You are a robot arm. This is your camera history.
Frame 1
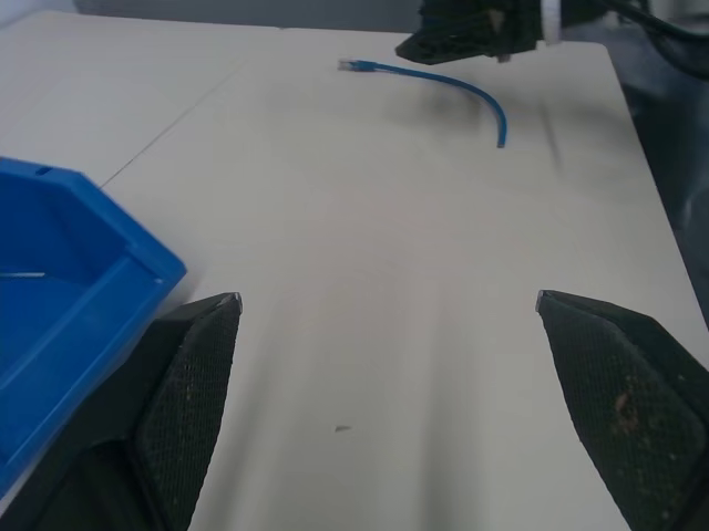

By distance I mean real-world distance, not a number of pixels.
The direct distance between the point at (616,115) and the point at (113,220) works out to 39.0cm.
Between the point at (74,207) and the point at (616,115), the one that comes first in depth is the point at (74,207).
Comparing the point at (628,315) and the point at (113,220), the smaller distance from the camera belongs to the point at (628,315).
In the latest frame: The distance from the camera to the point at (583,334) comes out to 8.3cm.
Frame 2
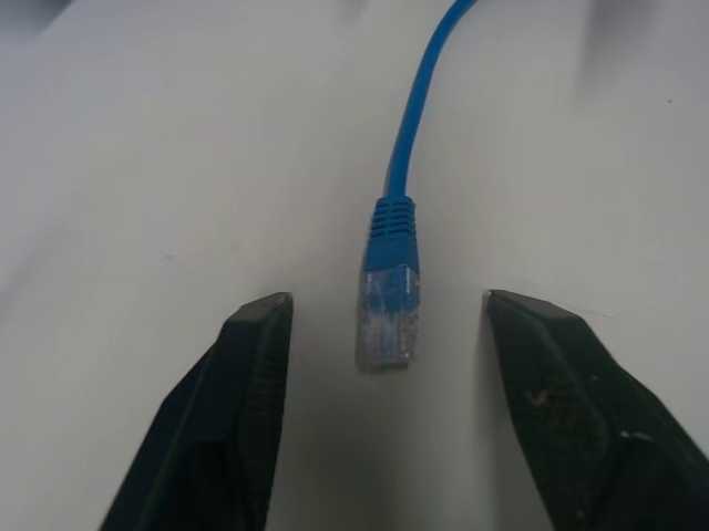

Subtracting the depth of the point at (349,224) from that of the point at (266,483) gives -3.4cm.
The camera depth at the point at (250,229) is 11.3cm.
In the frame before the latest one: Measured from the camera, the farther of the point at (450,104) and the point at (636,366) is the point at (450,104).
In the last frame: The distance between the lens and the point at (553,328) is 7.7cm.
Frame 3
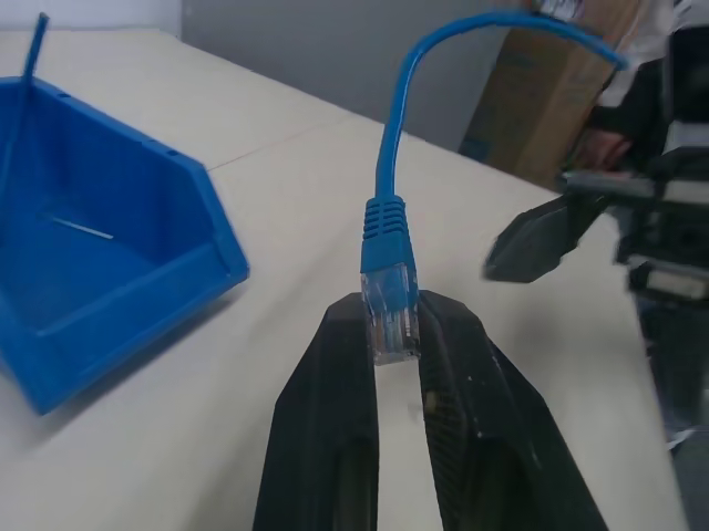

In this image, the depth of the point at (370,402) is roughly 6.2cm.
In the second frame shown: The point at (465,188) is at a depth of 11.2cm.
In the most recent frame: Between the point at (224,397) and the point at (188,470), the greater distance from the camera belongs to the point at (224,397).
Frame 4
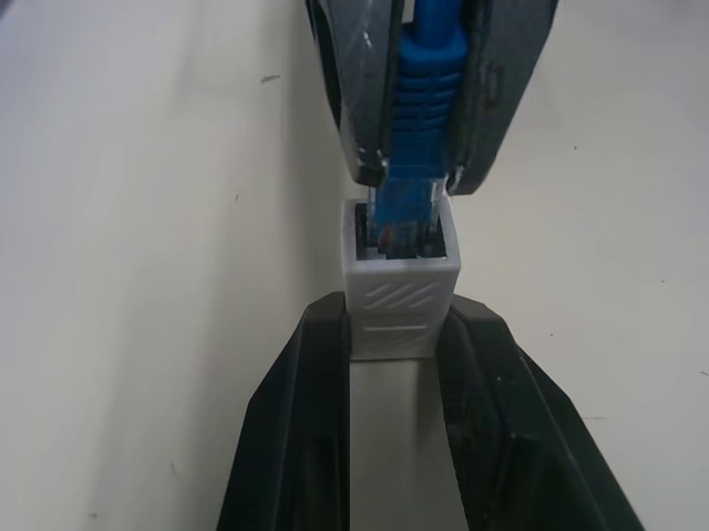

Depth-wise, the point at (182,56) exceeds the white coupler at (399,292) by 7.1cm.
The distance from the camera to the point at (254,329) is 10.4cm.
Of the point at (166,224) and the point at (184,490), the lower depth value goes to the point at (184,490).
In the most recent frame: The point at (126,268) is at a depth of 11.2cm.
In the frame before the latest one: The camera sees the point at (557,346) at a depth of 31.0cm.
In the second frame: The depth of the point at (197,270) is 11.0cm.
